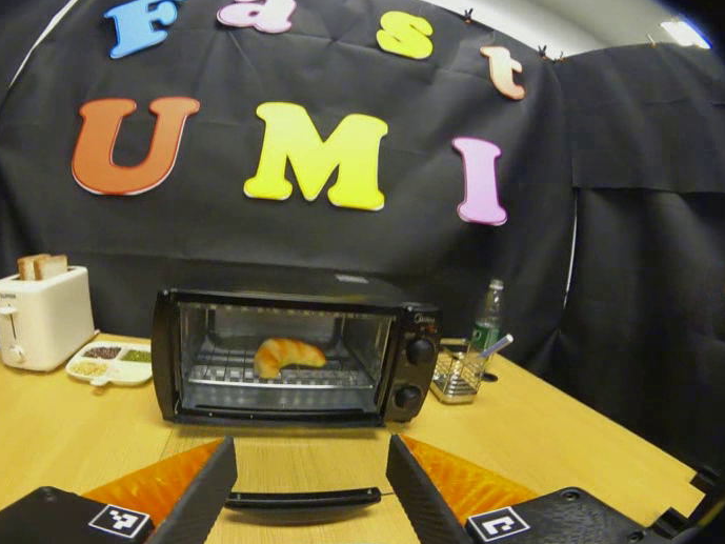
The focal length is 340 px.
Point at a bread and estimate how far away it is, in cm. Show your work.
Position in the image: (288, 355)
Edge pixels: (254, 362), (318, 348)
Apparent size = √((318 - 254)² + (362 - 348)²) = 66 px
Real size ≈ 8.5 cm
Depth = focal length × real size / apparent size = 340 × 8.5 / 66 = 43.8 cm
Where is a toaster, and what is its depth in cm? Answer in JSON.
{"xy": [39, 317], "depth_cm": 35.8}
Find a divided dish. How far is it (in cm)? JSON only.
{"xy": [112, 364], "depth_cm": 43.9}
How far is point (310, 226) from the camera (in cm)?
72.4
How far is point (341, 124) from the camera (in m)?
0.708
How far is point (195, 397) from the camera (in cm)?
36.3
